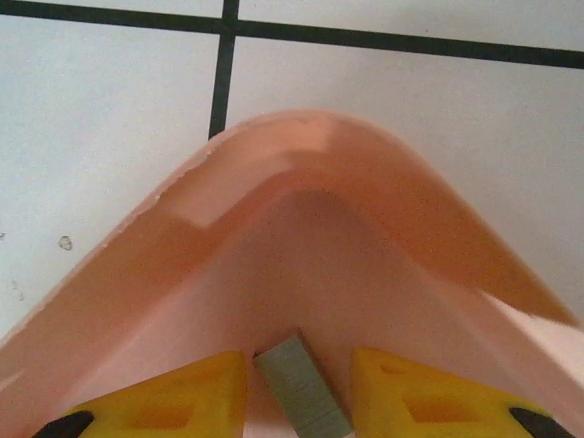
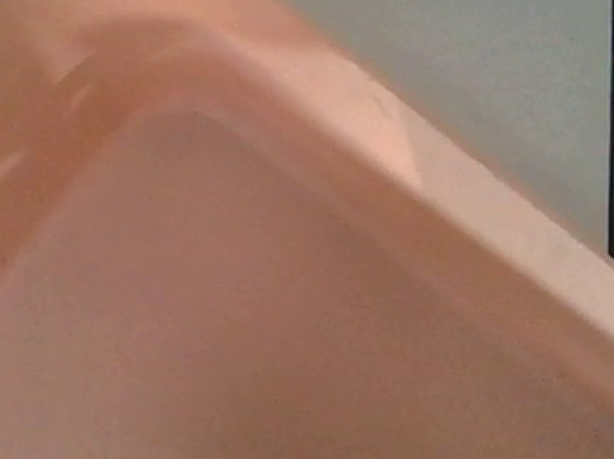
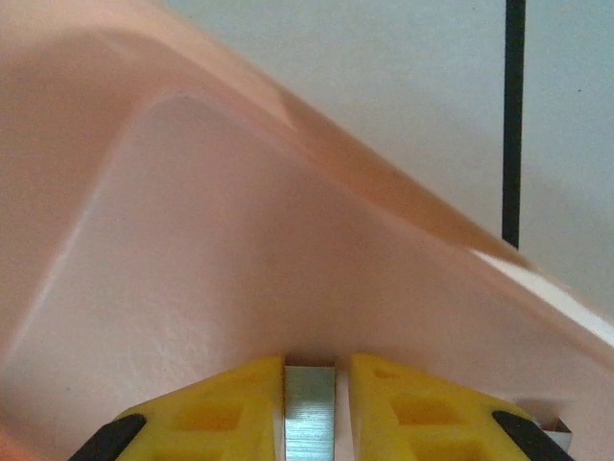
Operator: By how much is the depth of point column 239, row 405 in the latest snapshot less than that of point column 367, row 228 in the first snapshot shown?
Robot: 2.7 cm
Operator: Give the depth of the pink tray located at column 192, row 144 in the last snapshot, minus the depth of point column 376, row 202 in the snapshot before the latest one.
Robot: -3.2 cm
